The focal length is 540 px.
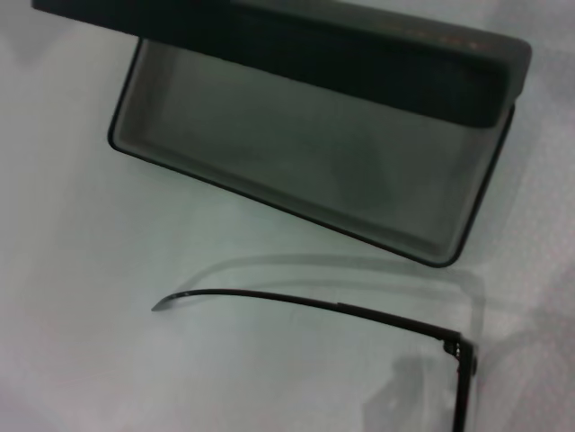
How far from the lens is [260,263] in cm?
22.0

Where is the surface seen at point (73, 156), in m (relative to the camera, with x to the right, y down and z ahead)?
(-0.104, -0.029, 0.258)

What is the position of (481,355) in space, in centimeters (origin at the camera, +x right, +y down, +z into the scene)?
(6.5, 4.8, 19.0)

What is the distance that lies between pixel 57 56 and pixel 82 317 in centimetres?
12.5

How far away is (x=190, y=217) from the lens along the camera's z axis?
0.763 ft

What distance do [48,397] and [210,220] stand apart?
0.12 m

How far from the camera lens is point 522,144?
0.616ft

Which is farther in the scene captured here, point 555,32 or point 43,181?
point 43,181

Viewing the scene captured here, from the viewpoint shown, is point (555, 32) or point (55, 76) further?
point (55, 76)

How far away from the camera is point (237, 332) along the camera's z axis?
0.22 metres

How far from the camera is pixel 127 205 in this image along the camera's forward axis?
24.5 centimetres

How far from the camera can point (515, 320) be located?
186mm

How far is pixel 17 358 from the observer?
26.0cm

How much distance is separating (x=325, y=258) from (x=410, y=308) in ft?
0.12

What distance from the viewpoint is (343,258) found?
0.683 ft

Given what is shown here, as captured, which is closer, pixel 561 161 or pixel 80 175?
pixel 561 161

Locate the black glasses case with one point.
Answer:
[314,153]

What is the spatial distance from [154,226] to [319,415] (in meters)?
0.10
